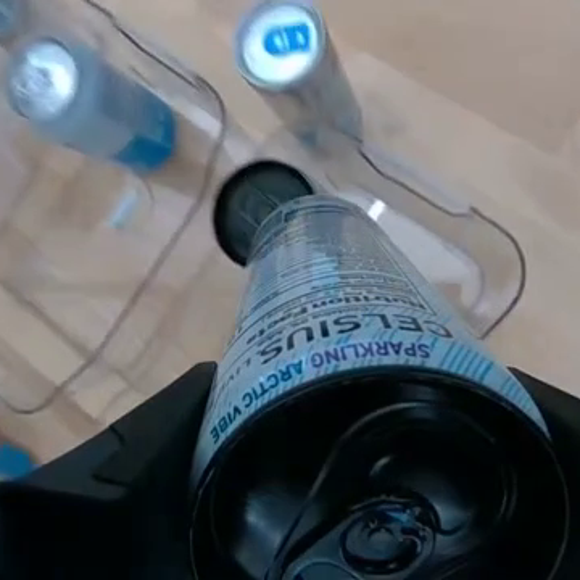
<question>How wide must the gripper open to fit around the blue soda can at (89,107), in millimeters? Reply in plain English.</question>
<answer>roughly 60 mm</answer>
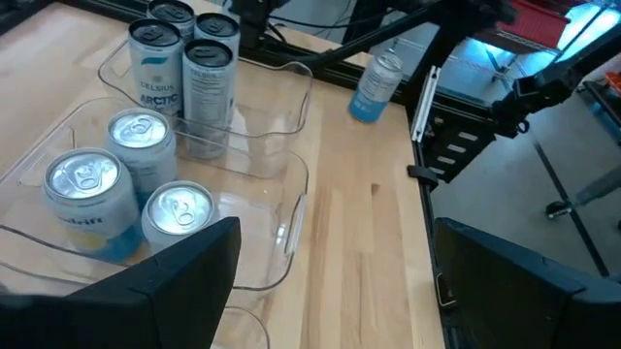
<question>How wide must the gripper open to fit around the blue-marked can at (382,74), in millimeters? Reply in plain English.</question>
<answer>roughly 63 mm</answer>
